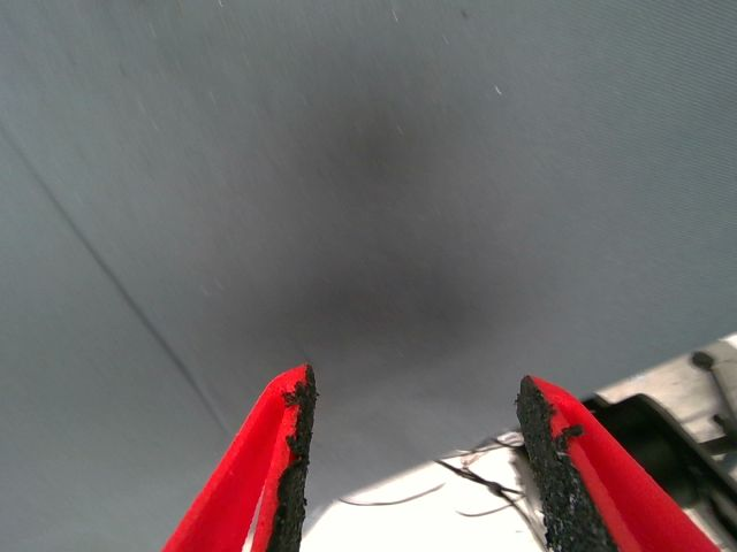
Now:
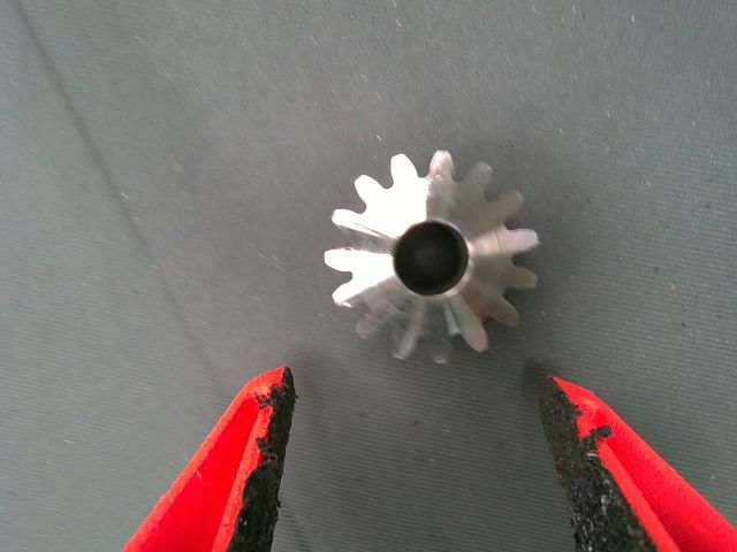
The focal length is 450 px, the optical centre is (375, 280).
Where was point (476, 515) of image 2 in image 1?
[184, 157]
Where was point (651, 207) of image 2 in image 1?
out of view
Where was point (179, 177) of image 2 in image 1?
out of view
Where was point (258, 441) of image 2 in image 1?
on the gripper
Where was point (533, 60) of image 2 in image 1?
out of view
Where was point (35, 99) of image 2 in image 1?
out of view
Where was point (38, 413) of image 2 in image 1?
out of view
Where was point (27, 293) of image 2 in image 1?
out of view
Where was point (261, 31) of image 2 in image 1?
out of view
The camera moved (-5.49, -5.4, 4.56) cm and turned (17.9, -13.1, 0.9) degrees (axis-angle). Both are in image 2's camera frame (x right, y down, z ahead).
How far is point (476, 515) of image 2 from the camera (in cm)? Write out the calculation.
In image 1: (184, 157)
Lens distortion: small
With the camera's turn undone = (184, 157) rotated by (-17.9, 13.1, -0.9) degrees = (301, 306)
Shift in y = 306 - 515 = -209 px
Pixels from centre = 306 - 280 = 26 px
Depth = (focal length * move down - pixels from centre * move ahead) / shift = (450 * (-5.4) - 26 * 4.56) / (-209) = (-2430 - 118.56) / (-209) = -2548.56 / (-209) = 12.2 cm
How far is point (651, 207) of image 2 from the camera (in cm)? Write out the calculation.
In image 1: out of view, so can't triangulate
Depth ≈ 10.9 cm
